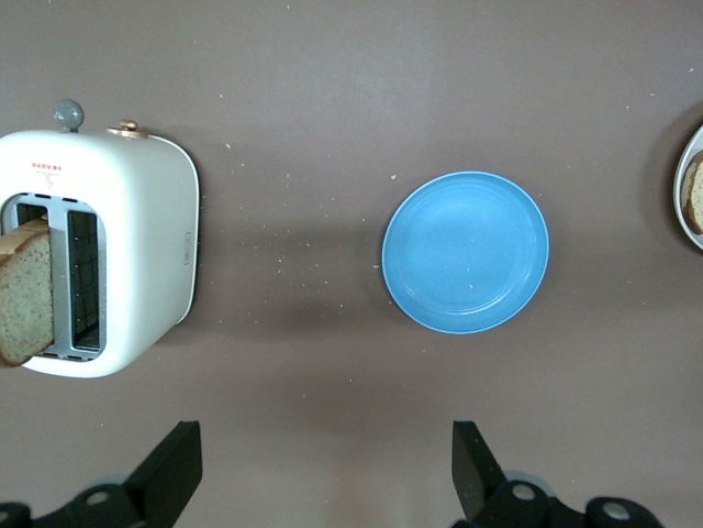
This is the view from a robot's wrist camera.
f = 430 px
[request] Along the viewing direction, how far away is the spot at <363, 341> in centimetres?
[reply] ~56.0cm
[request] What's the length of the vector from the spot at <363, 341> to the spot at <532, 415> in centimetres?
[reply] ~26.1cm
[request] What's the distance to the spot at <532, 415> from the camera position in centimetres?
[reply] ~58.9cm
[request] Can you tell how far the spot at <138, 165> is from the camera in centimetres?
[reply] ~37.9cm
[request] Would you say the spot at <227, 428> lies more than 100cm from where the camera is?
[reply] Nope
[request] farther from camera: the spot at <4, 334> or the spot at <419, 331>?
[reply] The spot at <419, 331>
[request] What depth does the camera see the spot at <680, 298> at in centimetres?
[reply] ~54.3cm
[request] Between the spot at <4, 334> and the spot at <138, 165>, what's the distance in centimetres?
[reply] ~17.1cm
